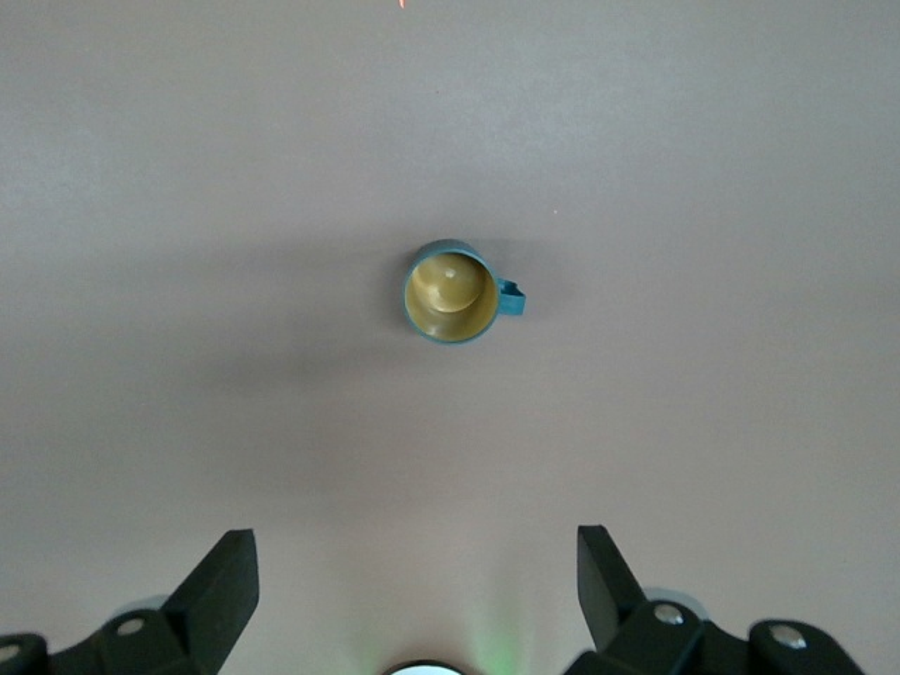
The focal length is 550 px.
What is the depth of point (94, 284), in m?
0.539
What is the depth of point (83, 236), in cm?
52.5
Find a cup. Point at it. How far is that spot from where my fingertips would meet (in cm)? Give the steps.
Where the fingertips would meet: at (417, 537), depth ≈ 16.4 cm
Cup: at (454, 296), depth ≈ 53.9 cm
Ahead = object depth - fingertip depth = 53.9 - 16.4 = 37.5 cm
Right of the fingertips ≈ 1.2 cm
Down from the fingertips ≈ -10.3 cm
Straight-line distance = √(ahead² + right² + down²) = √(37.5² + 1.2² + (-10.3)²) = 38.9 cm
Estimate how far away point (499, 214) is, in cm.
52.2
